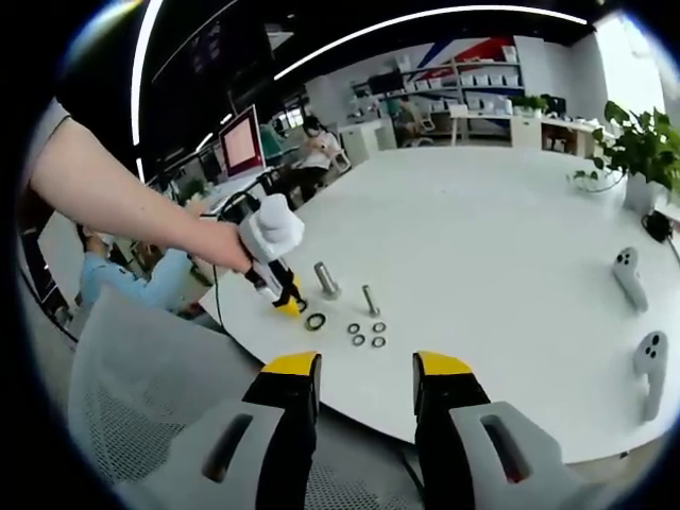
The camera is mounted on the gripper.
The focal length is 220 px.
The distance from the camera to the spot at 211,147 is four hundred twelve centimetres.
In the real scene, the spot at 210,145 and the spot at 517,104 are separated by six hundred seventeen centimetres, point to point.
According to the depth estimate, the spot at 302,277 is forty-six centimetres from the camera.
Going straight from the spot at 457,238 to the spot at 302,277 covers thirty-three centimetres.
